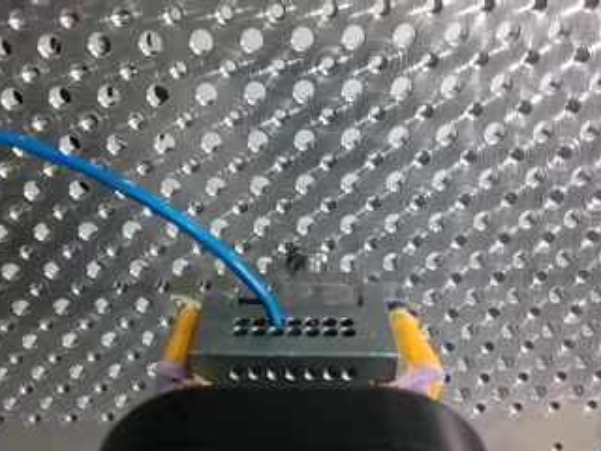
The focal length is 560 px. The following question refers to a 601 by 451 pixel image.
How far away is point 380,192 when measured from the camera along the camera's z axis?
25.1cm

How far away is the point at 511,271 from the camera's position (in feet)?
0.88

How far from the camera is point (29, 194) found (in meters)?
0.25

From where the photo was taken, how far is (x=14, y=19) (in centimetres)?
22.0

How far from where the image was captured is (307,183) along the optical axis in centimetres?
25.1

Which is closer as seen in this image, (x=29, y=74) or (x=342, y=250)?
(x=29, y=74)

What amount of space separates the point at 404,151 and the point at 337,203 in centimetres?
3.7

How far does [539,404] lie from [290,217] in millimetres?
171

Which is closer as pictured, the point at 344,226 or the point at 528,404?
the point at 344,226

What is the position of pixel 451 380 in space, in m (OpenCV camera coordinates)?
(0.079, 0.081, 0.294)

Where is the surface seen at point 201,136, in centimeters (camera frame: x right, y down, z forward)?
(-4.2, -3.8, 24.0)

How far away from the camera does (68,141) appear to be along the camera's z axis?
243 mm

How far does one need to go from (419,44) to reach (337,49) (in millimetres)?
32

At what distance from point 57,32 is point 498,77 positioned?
176mm

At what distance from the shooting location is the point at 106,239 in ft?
0.85

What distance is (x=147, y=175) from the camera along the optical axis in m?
0.25

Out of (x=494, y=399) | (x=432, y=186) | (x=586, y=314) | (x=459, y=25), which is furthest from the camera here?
(x=494, y=399)
